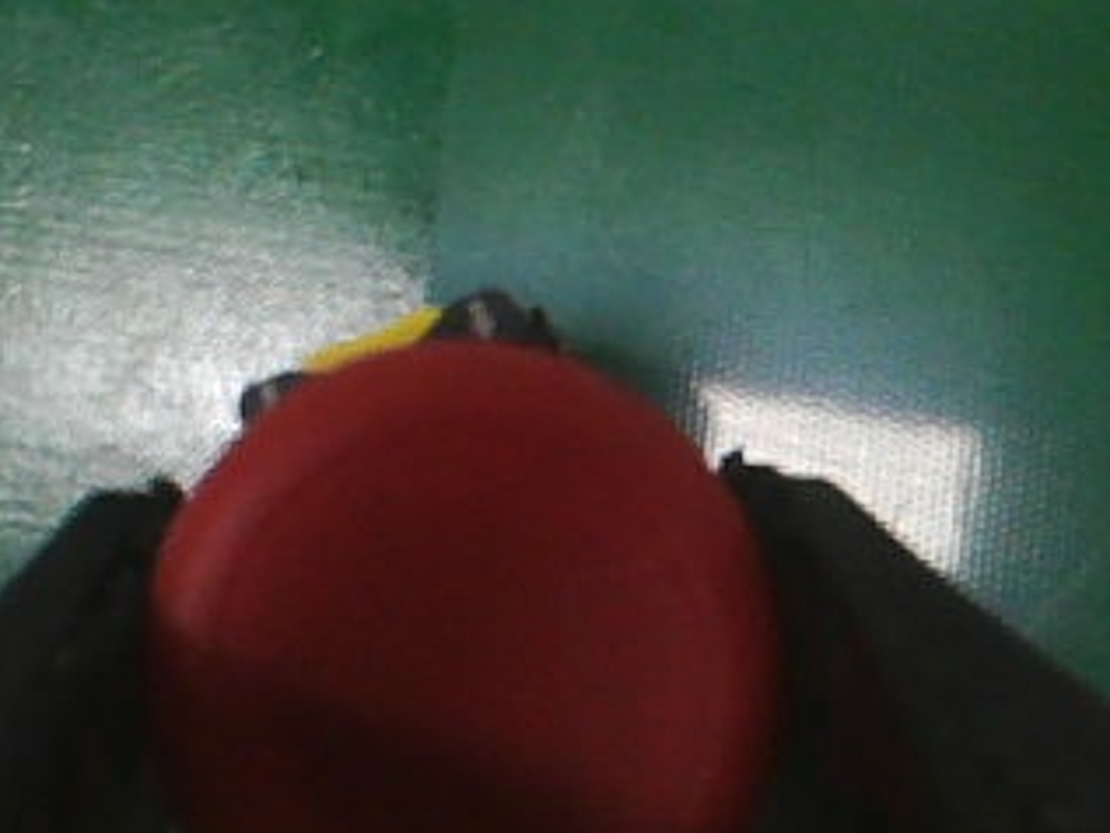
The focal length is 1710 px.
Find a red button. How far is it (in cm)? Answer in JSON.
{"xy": [467, 614], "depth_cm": 10.7}
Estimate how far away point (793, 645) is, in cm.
11.1
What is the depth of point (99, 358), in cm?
18.1
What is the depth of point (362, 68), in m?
0.183
